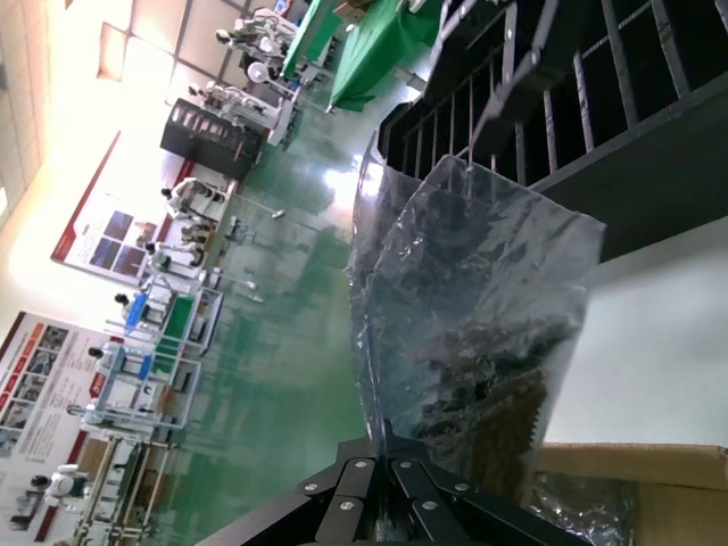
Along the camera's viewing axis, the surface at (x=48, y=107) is 624.3 centimetres out.
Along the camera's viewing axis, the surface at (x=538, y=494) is 42.3 centimetres out.
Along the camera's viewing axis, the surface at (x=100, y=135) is 702.0 centimetres out.
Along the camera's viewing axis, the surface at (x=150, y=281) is 612.5 centimetres out.
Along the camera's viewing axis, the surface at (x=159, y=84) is 721.3 centimetres out.
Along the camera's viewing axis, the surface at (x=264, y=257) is 529.1 centimetres out.
